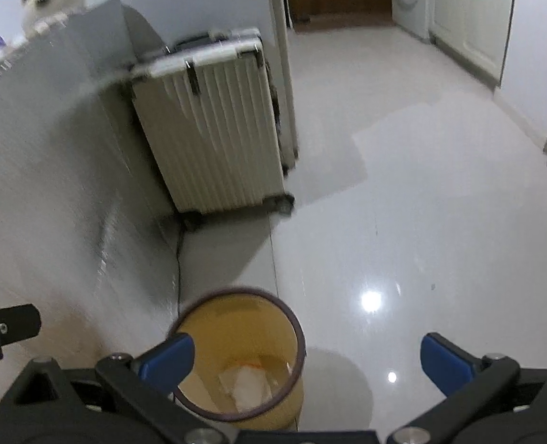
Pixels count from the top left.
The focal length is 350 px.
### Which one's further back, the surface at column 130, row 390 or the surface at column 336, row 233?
The surface at column 336, row 233.

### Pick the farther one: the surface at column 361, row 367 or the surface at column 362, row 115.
The surface at column 362, row 115.

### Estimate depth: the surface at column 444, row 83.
1640 mm.

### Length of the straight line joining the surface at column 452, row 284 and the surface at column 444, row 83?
1284 mm.

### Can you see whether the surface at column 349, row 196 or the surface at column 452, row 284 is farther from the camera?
The surface at column 349, row 196.

